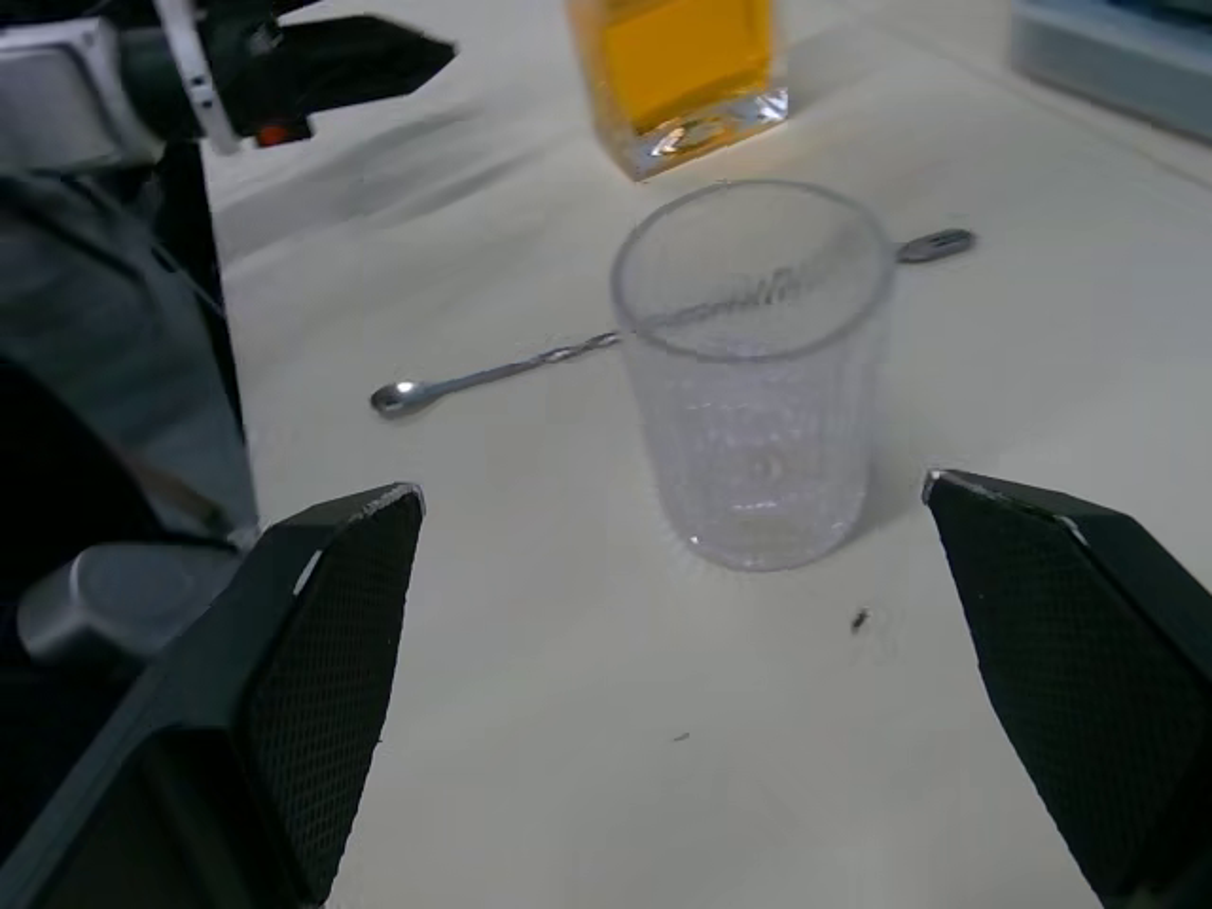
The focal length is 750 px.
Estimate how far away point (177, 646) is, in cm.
6.1
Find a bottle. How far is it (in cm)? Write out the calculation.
Position in the image: (684, 74)
Opposite edges: (589, 92), (780, 64)
Size in the image = √((780 − 589)² + (92 − 64)²) = 193 px
Real size ≈ 9.5 cm
Depth = focal length × real size ÷ size in the image = 750 × 9.5 ÷ 193 = 36.9 cm
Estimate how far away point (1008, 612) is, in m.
0.09
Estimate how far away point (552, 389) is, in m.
0.29
